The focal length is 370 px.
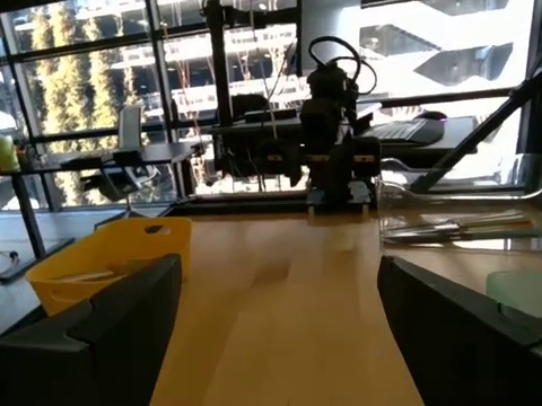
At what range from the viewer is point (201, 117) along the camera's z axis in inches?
139.27

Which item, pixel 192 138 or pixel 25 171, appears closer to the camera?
pixel 25 171

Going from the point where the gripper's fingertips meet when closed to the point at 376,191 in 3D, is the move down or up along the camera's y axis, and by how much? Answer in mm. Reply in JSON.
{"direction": "up", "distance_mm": 44}

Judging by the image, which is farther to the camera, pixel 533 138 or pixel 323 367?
pixel 533 138

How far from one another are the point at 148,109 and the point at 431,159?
125.50 inches

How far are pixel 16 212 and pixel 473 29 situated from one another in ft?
15.560

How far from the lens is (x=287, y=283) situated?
1.659 ft

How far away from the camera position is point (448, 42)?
3.240m

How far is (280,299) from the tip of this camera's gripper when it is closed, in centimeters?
37.4

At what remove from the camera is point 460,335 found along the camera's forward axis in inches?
2.92

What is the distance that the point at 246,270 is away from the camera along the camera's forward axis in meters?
0.551

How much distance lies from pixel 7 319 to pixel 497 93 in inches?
160.89

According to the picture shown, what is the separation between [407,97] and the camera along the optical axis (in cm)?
341.5

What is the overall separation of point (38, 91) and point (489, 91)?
14.222 ft

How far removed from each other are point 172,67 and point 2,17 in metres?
1.814

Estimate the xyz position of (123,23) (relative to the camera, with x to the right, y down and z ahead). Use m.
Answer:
(-1.395, -1.701, 3.350)

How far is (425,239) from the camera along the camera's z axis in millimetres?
598

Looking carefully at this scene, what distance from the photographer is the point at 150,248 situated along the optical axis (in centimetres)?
56.5

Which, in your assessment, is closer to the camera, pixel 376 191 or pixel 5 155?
pixel 376 191

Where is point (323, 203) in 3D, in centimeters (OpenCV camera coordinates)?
(10.7, 0.1, 77.0)

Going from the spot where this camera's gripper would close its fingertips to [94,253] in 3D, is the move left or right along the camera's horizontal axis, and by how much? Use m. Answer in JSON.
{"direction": "left", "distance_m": 0.263}

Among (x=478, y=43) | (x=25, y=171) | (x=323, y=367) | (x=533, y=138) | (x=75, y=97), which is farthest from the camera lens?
(x=75, y=97)

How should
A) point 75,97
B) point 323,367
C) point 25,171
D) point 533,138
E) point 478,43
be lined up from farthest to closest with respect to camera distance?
1. point 75,97
2. point 478,43
3. point 25,171
4. point 533,138
5. point 323,367

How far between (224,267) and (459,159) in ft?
1.570

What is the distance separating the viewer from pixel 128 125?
2923 mm

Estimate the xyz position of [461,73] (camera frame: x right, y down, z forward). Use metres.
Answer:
(1.656, -1.132, 3.312)

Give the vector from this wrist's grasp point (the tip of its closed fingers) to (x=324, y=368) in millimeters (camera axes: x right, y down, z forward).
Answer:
(48, 137, 240)
